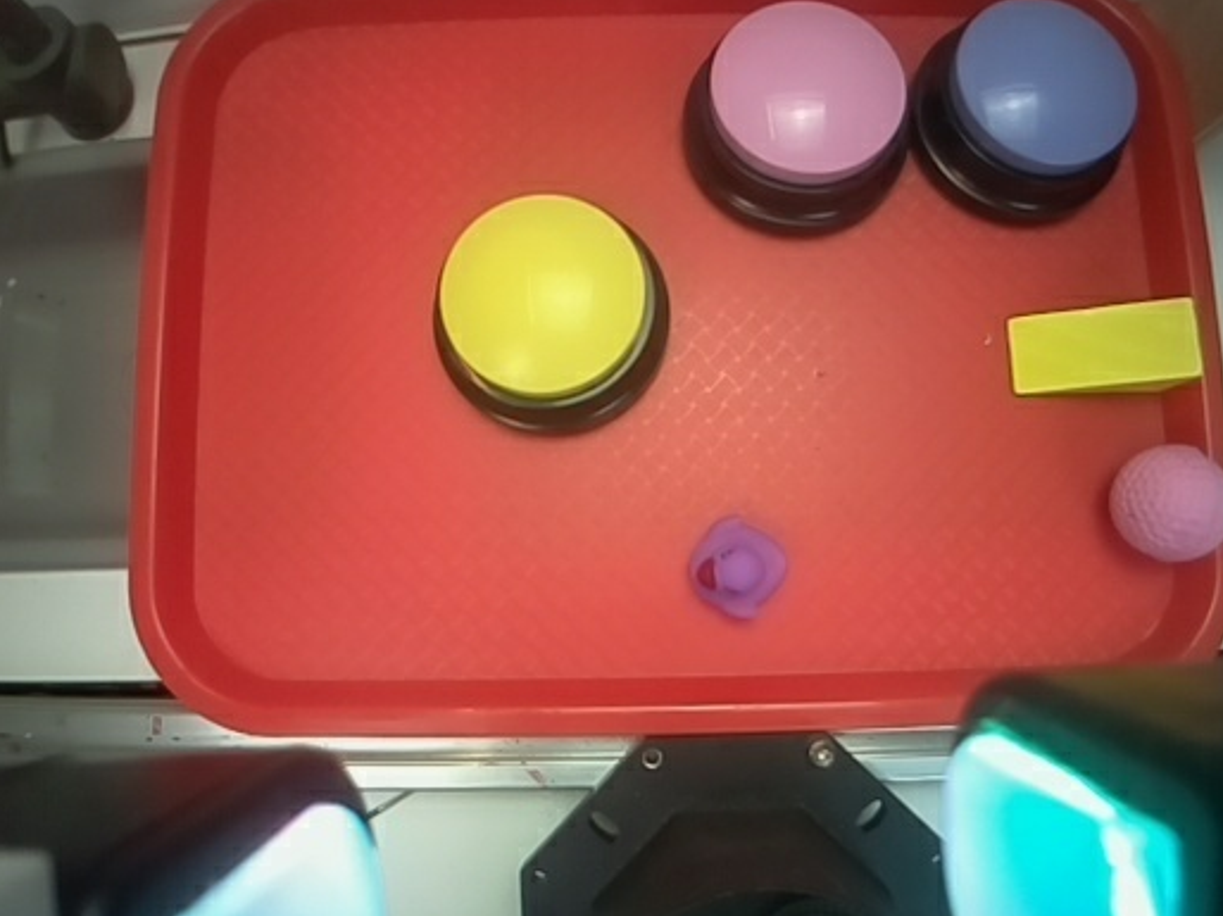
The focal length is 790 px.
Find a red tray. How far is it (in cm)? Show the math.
Location: (308, 579)
Endpoints: (141, 349), (1218, 337)
Size in pixels = sqrt((1218 - 141)^2 + (349 - 337)^2) = 1077 px
Physical size ≈ 40.5 cm
Depth = focal length * physical size / size in pixels = 790 * 40.5 / 1077 = 29.7 cm
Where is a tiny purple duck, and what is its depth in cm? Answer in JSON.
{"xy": [738, 569], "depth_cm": 26.5}
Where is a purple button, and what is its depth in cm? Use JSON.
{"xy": [1043, 98], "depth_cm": 27.1}
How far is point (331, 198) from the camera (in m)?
0.299
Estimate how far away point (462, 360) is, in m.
0.264
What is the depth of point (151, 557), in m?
0.275
